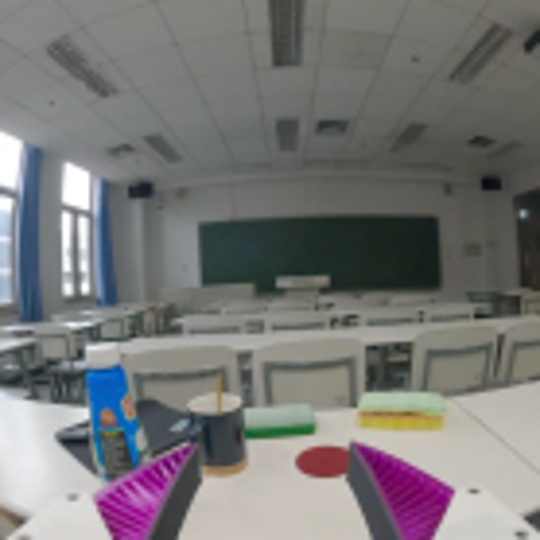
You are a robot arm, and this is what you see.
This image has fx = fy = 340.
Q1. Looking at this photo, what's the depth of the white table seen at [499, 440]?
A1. 39.7 cm

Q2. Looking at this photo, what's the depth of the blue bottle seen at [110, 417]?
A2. 32.5 cm

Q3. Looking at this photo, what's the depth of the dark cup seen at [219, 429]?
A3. 40.3 cm

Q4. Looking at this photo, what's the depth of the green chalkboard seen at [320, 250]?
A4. 537.2 cm

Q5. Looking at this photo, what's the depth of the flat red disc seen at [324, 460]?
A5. 43.3 cm

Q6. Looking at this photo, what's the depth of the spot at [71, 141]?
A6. 338.7 cm

